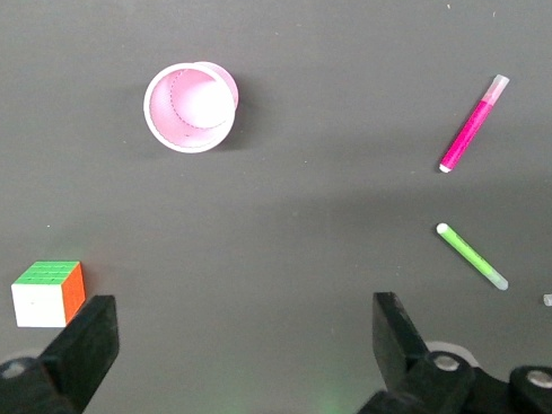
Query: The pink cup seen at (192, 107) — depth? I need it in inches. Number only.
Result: 20.8
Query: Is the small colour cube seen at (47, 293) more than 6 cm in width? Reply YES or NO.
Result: YES
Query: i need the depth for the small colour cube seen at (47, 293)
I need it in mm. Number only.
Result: 534
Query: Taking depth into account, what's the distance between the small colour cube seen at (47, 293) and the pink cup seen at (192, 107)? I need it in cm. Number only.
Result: 29.0
